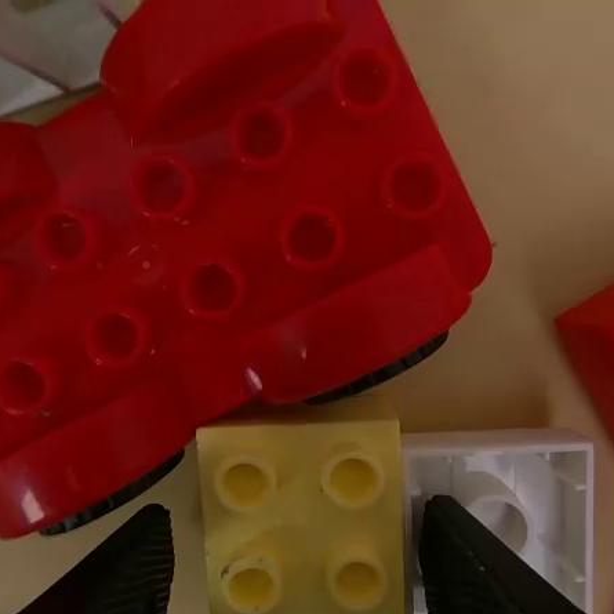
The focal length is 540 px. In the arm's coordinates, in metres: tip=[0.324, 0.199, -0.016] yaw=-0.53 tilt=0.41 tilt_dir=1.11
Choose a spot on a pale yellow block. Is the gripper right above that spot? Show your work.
Pale yellow block: at (305, 529)
Where the gripper would land: (298, 530)
Offset right in the image: about 0.001 m
Offset up in the image: about 0.005 m
Image right, in the arm's axes = (cos(yaw), sin(yaw)) = (cos(-0.53), sin(-0.53)) = (0.863, -0.506)
Image up, in the arm's axes = (-sin(yaw), cos(yaw)) = (0.506, 0.863)
Move = offset right * image right + offset up * image up = 0.001 * (0.863, -0.506) + 0.005 * (0.506, 0.863) = (0.003, 0.004) m
Goal = tip + move = (0.324, 0.199) + (0.003, 0.004) = (0.327, 0.203) m
Length of the move = sqrt(0.003^2 + 0.004^2) = 0.005 m
Lined up (within 0.02 m)? 0.005 < 0.02, so yes
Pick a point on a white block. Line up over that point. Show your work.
White block: at (573, 529)
Where the gripper would land: (298, 530)
Offset right in the image: about 0.049 m
Offset up in the image: about -0.001 m
Image right, in the arm's axes = (cos(yaw), sin(yaw)) = (cos(-0.53), sin(-0.53)) = (0.863, -0.506)
Image up, in the arm's axes = (-sin(yaw), cos(yaw)) = (0.506, 0.863)
Move = offset right * image right + offset up * image up = 0.049 * (0.863, -0.506) + (-0.001) * (0.506, 0.863) = (0.042, -0.026) m
Goal = tip + move = (0.324, 0.199) + (0.042, -0.026) = (0.366, 0.173) m
Length of the move = sqrt(0.042^2 + (-0.026)^2) = 0.049 m
Lined up already (within 0.02 m)? 0.049 >= 0.02, so no
